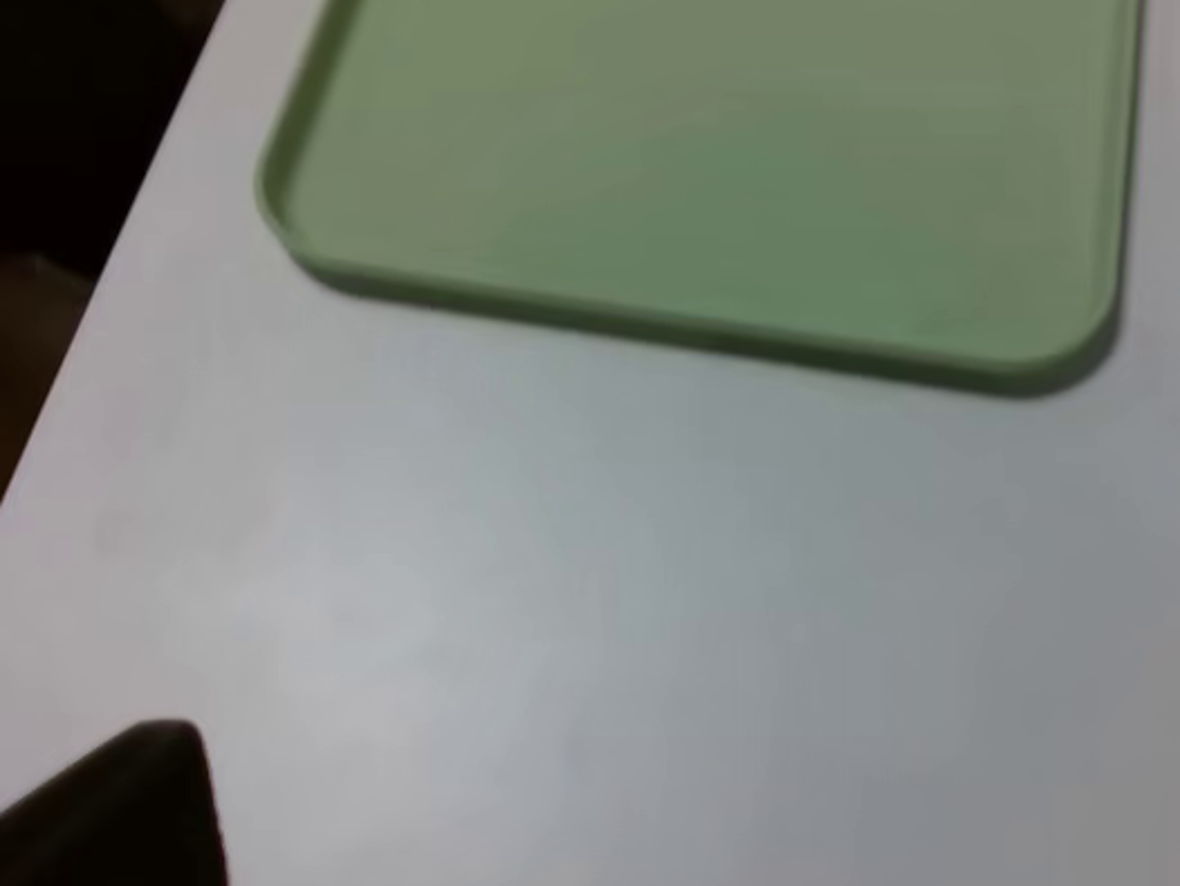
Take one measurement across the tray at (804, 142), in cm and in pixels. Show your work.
Real size: about 24.8 cm
Edge pixels: (282, 117), (1126, 159)
Size in the image = sqrt((1126 - 282)^2 + (159 - 117)^2) = 845 px
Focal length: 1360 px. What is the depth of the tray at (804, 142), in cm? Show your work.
Depth = focal length * real size / size in the image = 1360 * 24.8 / 845 = 39.9 cm
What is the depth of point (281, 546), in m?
0.354
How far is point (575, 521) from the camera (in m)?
0.355
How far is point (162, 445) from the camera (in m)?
0.368
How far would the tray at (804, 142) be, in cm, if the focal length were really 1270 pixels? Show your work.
Depth = focal length * real size / size in the image = 1270 * 24.8 / 845 = 37.3 cm
